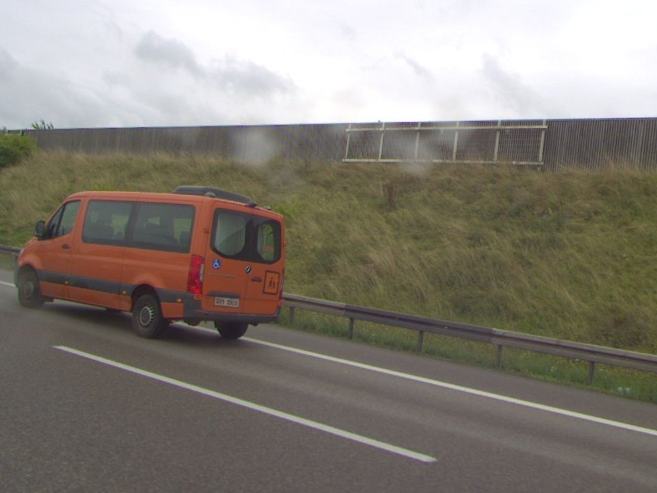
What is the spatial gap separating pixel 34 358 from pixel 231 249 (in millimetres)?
2920

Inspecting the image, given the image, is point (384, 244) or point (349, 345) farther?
point (384, 244)

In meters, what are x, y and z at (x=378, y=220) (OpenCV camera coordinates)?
(1.95, -0.94, 25.01)

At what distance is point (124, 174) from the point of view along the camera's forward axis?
40.2 metres

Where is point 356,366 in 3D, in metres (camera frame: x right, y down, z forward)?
(0.48, 1.90, 10.79)

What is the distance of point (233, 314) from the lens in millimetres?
10024

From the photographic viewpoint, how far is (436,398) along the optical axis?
849cm

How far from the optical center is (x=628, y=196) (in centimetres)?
2097

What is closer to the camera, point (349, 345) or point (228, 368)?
point (228, 368)

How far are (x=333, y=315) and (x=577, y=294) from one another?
6654 mm

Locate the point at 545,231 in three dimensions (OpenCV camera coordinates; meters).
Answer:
(7.16, -0.50, 20.78)

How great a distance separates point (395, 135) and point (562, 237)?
1278 cm

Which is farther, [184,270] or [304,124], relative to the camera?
[304,124]

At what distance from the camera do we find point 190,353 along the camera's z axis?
10246mm

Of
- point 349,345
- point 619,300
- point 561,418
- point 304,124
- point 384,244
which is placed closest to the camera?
point 561,418

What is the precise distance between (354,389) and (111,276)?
5.44 m

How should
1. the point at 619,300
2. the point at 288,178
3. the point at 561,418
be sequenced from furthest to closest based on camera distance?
1. the point at 288,178
2. the point at 619,300
3. the point at 561,418

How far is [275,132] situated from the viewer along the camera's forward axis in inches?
1430

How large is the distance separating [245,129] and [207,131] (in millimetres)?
3126

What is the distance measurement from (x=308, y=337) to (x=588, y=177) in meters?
13.8

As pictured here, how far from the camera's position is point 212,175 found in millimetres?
35594

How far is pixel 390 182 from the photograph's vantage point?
2793 cm

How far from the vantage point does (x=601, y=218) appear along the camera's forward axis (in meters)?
20.4
